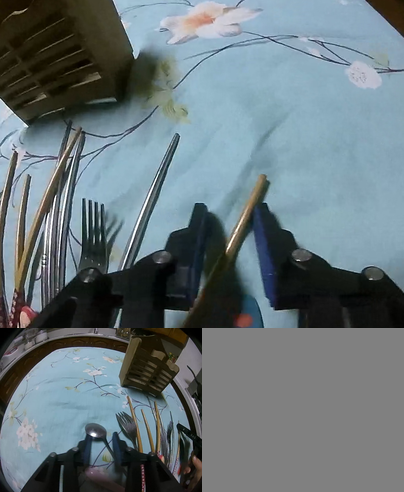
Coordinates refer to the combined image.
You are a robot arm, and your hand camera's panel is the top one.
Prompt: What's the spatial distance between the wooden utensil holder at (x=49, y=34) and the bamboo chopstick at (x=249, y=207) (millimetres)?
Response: 174 millimeters

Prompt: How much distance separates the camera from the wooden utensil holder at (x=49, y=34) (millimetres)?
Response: 130 millimeters

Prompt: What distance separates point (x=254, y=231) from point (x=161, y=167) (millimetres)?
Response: 67 millimeters

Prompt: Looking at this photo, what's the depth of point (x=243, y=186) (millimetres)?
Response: 128 millimeters

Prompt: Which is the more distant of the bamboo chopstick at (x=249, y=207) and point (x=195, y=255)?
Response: the bamboo chopstick at (x=249, y=207)

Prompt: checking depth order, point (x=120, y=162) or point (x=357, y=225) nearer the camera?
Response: point (x=357, y=225)

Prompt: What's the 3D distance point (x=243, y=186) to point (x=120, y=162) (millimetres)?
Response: 82 millimeters

